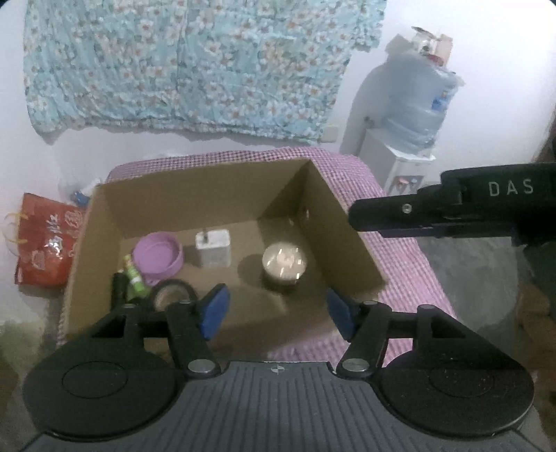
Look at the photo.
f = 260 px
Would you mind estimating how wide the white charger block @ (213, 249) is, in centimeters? Approx. 4.3cm.
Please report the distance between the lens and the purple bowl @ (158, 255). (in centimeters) Approx. 32.7cm.
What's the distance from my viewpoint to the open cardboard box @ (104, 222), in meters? Approx. 0.285m.
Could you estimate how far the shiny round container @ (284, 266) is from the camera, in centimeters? Approx. 31.6cm.
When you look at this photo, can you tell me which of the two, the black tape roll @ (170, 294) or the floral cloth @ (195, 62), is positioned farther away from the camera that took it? The floral cloth.
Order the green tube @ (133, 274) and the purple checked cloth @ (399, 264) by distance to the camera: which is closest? The green tube.
